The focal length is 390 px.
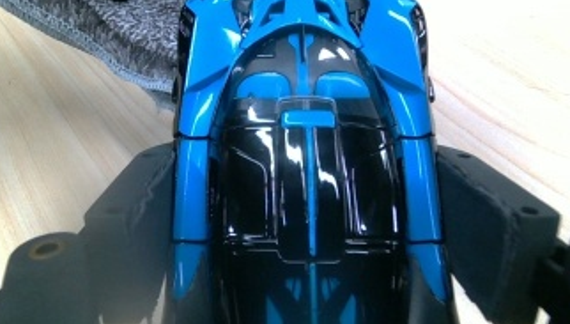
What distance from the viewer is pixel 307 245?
0.259 ft

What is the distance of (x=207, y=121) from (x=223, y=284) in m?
0.034

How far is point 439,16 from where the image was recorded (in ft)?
0.812

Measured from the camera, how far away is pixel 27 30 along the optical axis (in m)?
0.262

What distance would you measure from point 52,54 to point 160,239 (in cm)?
23.8

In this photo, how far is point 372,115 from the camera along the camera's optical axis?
3.21 inches

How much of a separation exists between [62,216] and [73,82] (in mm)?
92

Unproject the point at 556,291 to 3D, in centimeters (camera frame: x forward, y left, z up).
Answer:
(6.4, -4.3, -2.1)

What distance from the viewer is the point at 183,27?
0.297 ft

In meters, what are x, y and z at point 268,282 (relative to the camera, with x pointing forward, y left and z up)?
(0.079, 0.004, -0.024)

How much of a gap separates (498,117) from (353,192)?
0.168 metres

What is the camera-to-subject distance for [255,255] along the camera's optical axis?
0.079 metres

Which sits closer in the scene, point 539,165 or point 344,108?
point 344,108

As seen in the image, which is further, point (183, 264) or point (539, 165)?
point (539, 165)

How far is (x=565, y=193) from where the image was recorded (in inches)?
7.53

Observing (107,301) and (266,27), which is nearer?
(107,301)

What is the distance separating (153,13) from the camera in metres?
0.149

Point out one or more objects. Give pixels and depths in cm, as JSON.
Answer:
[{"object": "car", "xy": [303, 154], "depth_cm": 7.9}, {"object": "cloth", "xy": [112, 22], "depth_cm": 14.7}]
